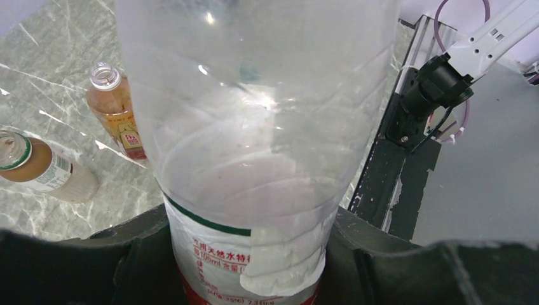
In the pointing direction, the distance still to close between the jaws and the short bottle at (34, 166) is 0.09 m.
Relative to my fingers, the short bottle at (34, 166) is on my left.
